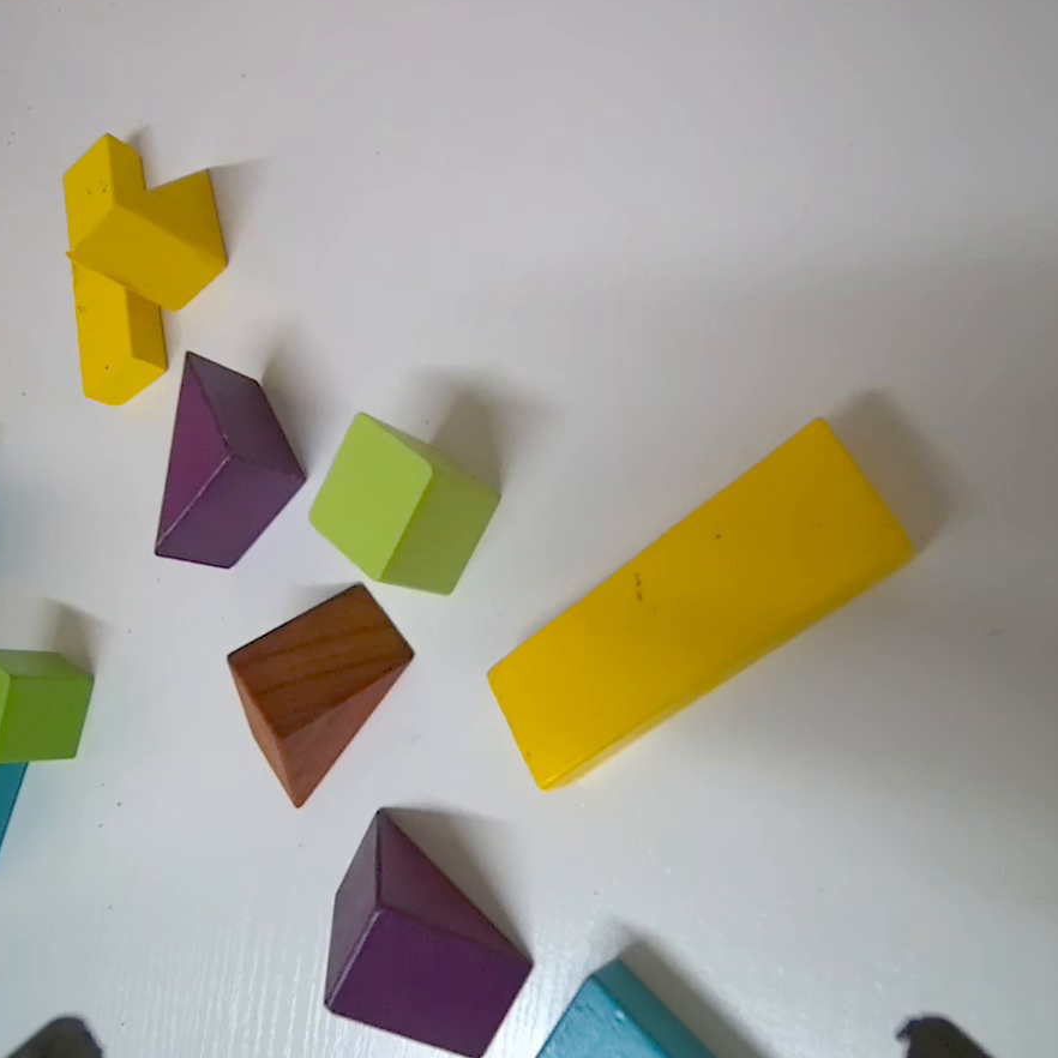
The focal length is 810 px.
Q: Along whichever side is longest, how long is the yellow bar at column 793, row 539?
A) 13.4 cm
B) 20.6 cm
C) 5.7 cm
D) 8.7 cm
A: D)
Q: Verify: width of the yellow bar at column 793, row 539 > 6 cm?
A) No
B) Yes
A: A)
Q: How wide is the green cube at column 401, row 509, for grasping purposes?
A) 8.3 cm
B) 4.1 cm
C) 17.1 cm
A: B)
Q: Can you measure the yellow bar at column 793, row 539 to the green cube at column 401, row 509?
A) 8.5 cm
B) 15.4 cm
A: A)
